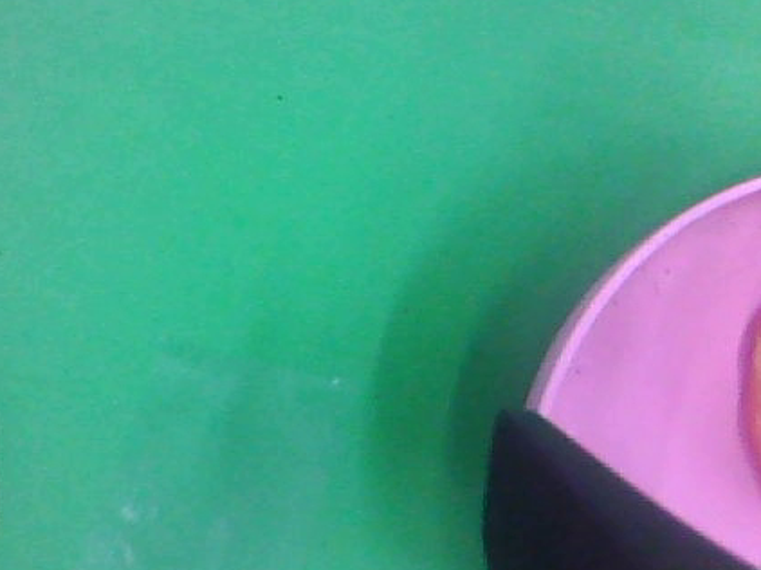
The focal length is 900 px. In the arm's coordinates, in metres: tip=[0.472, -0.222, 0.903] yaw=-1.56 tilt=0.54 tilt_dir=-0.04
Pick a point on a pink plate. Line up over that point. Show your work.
Pink plate: at (680, 372)
Spot straight below the gripper: (223, 426)
Error right in the image ≈ 0.135 m
Error up in the image ≈ 0.017 m
Image right, in the arm's axes = (cos(yaw), sin(yaw)) = (cos(-1.56), sin(-1.56)) = (0.011, -1.000)
Image up, in the arm's axes = (-sin(yaw), cos(yaw)) = (1.000, 0.011)
Move = error right · image right + error up · image up = 0.135 · (0.011, -1.000) + 0.017 · (1.000, 0.011) = (0.018, -0.135) m
New position = tip + move = (0.472, -0.222) + (0.018, -0.135) = (0.490, -0.357) m
Length of the move = √(0.018² + (-0.135)²) = 0.136 m
Lined up to begin with (within 0.02 m)? 0.136 ≥ 0.02, so no
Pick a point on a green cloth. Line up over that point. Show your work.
Green cloth: at (215, 157)
Spot straight below the gripper: (223, 426)
Error right in the image ≈ -0.003 m
Error up in the image ≈ 0.079 m
Image right, in the arm's axes = (cos(yaw), sin(yaw)) = (cos(-1.56), sin(-1.56)) = (0.011, -1.000)
Image up, in the arm's axes = (-sin(yaw), cos(yaw)) = (1.000, 0.011)
Move = error right · image right + error up · image up = -0.003 · (0.011, -1.000) + 0.079 · (1.000, 0.011) = (0.079, 0.004) m
New position = tip + move = (0.472, -0.222) + (0.079, 0.004) = (0.551, -0.218) m
Length of the move = √(0.079² + 0.004²) = 0.079 m
Lined up to begin with (within 0.02 m)? 0.079 ≥ 0.02, so no
